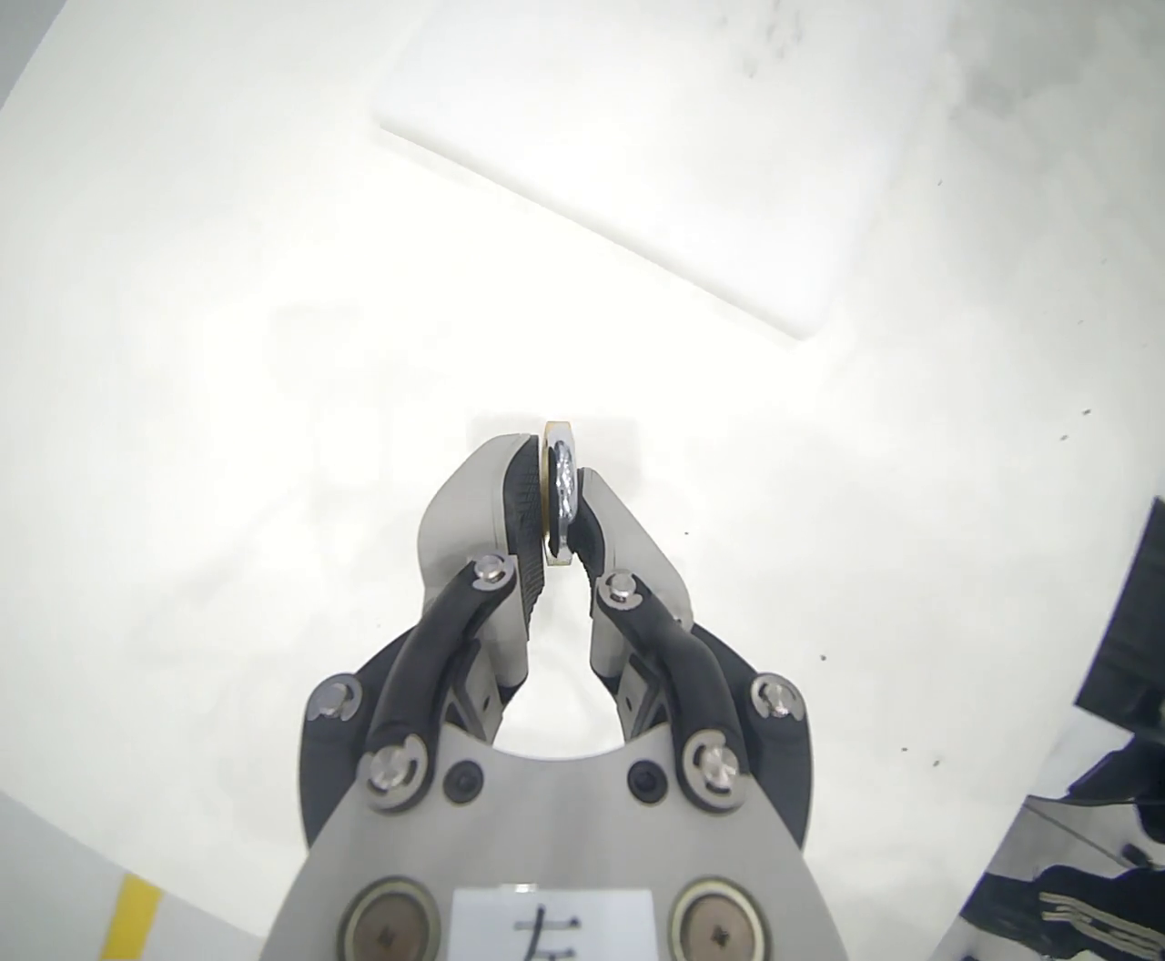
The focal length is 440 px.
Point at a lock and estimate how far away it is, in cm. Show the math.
Location: (556, 490)
Opposite edges: (559, 421), (559, 565)
Span in pixels = 565 - 421 = 144 px
Real span ≈ 3.6 cm
Distance = focal length * real span / span in pixels = 440 * 3.6 / 144 = 11.0 cm
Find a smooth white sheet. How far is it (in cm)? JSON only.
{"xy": [690, 163], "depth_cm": 17.4}
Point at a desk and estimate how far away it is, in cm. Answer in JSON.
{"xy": [228, 319], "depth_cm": 16.5}
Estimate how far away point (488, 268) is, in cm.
17.1
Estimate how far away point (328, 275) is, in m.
0.167
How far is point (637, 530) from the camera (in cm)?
9.6
